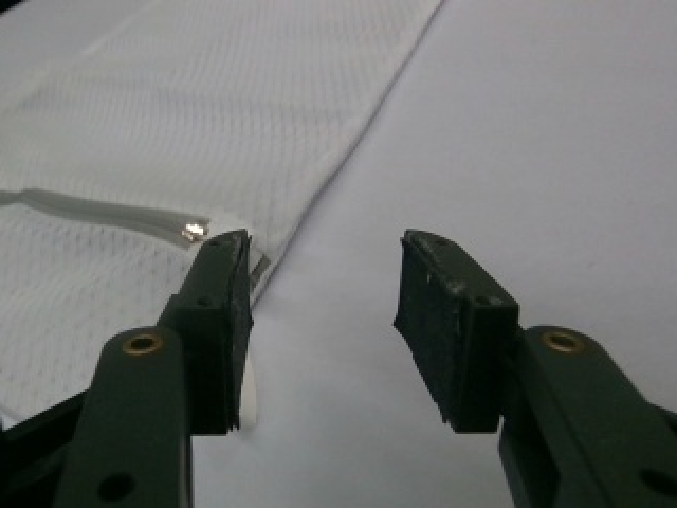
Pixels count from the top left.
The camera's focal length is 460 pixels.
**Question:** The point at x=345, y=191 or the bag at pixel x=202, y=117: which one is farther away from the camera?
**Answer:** The bag at pixel x=202, y=117

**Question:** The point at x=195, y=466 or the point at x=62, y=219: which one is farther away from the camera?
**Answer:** The point at x=62, y=219

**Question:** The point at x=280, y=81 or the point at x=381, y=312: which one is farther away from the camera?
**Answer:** The point at x=280, y=81

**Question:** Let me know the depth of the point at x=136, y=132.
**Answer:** Approx. 276 millimeters

